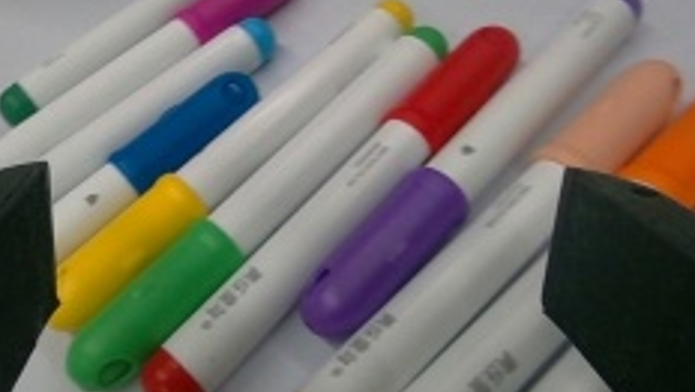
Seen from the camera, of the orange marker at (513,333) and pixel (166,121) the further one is pixel (166,121).
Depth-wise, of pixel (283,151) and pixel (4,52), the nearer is pixel (283,151).
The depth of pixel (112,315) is 14.7 cm.
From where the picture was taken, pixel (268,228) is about 16.4 cm away.
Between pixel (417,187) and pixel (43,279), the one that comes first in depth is pixel (43,279).
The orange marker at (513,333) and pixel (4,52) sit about 18.8 cm from each other.
